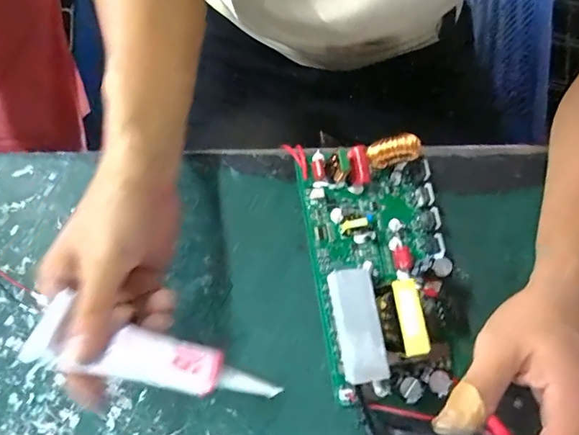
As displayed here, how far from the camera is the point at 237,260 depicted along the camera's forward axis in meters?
0.34

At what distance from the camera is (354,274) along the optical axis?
0.29 metres

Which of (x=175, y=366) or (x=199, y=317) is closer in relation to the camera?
(x=175, y=366)

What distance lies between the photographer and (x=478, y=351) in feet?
0.87

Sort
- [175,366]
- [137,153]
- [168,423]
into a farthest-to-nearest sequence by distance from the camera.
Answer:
[168,423], [137,153], [175,366]

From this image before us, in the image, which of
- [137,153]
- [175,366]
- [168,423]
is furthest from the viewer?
[168,423]

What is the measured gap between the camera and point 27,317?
12.09 inches

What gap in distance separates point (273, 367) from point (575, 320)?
0.631ft

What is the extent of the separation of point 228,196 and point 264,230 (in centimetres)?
4.0

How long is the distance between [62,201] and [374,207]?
244 mm

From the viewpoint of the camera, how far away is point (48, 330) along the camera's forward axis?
22.9cm

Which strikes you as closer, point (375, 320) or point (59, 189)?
point (375, 320)

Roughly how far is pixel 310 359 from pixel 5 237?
0.25 metres

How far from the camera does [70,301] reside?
0.24 metres

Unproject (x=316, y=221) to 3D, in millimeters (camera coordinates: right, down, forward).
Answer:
(21, 3, 345)

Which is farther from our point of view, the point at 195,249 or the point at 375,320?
the point at 195,249

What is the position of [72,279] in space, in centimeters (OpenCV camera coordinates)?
(-12.3, 3.5, 24.0)

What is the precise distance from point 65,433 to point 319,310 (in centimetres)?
19.8

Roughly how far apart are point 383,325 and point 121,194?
0.18m

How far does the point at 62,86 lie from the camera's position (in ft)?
2.49

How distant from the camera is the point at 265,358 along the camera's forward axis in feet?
1.05

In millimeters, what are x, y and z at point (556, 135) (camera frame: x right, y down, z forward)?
(218, -67, 374)

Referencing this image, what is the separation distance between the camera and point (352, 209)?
1.145ft
